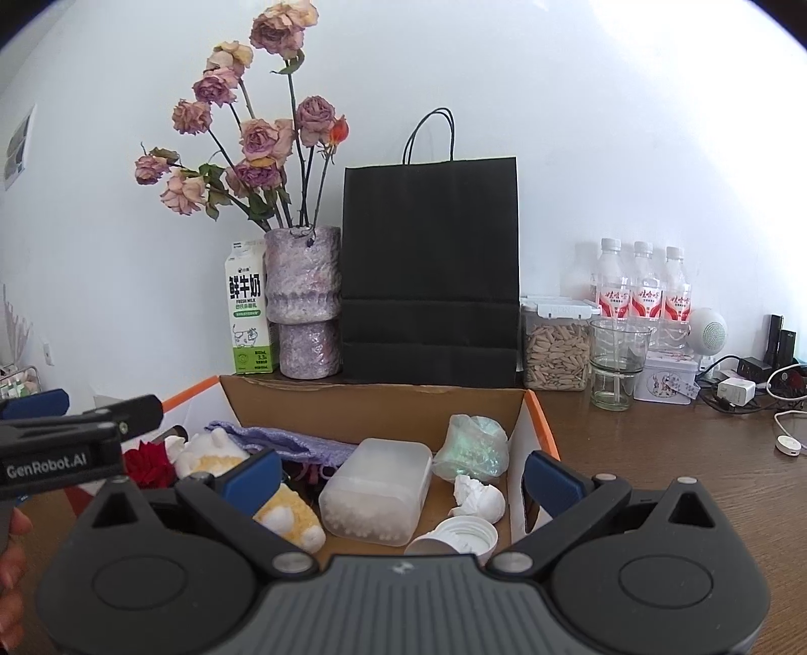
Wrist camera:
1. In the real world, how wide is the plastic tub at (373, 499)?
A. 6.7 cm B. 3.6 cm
A. 6.7 cm
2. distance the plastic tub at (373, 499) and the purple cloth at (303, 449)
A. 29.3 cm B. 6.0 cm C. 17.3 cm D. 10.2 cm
B. 6.0 cm
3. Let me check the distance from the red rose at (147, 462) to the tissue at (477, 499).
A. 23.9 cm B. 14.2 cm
A. 23.9 cm
